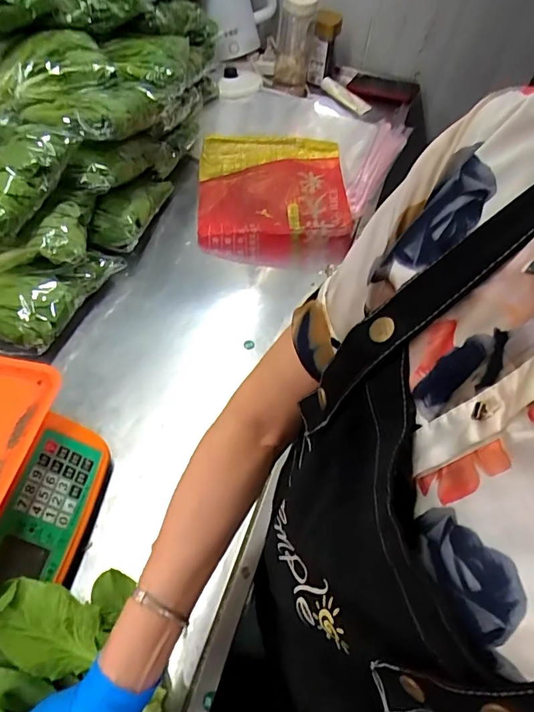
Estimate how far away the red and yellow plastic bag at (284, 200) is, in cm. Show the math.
Endpoints: (196, 221), (353, 221)
True size ≈ 29.6 cm
Size in the image = 353 - 196 = 157 px
Focal length ≈ 470 px
Depth = focal length · true size / size in the image = 470 · 29.6 / 157 = 88.6 cm
